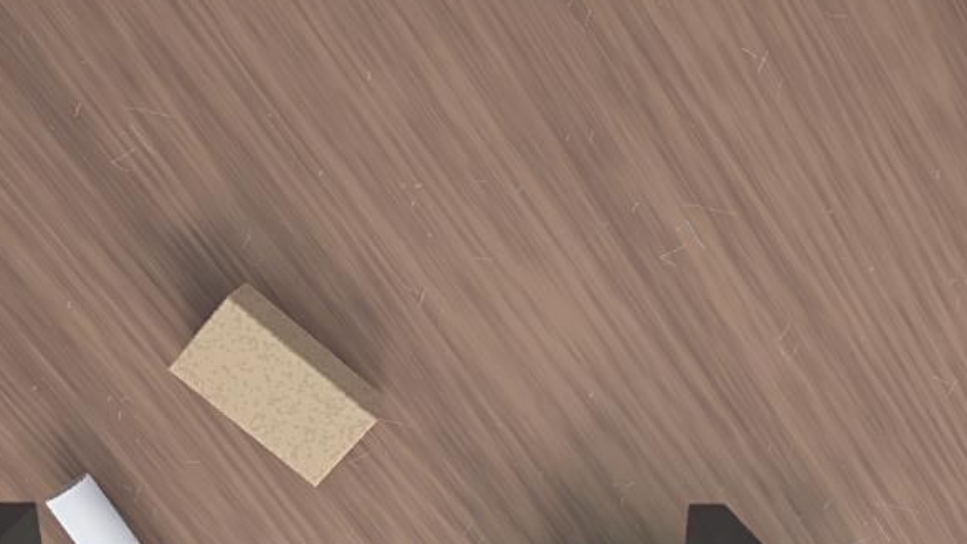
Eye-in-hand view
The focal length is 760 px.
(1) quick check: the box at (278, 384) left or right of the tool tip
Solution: Left
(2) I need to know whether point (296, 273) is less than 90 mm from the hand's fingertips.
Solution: No
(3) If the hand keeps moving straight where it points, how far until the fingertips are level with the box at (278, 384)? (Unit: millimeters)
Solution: 183 mm
